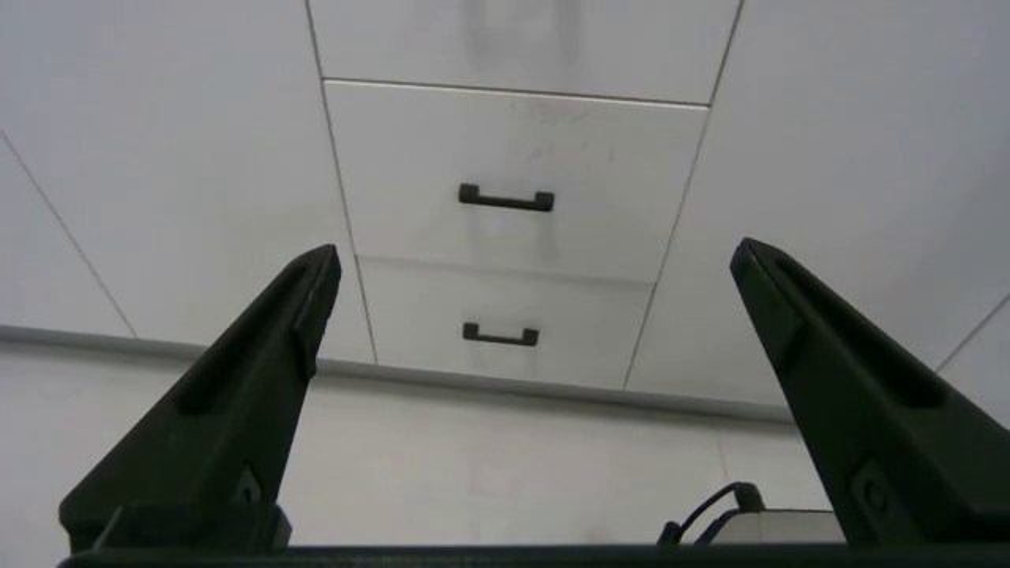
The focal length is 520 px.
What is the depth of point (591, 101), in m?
0.49
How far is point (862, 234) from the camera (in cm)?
55.1
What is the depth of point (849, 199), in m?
0.53
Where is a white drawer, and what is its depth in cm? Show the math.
Pixel: (619, 48)
Edges: (319, 51), (723, 51)
Span in pixels = 723 - 319 = 404 px
True span ≈ 36.6 cm
Distance = focal length * true span / span in pixels = 520 * 36.6 / 404 = 47.1 cm
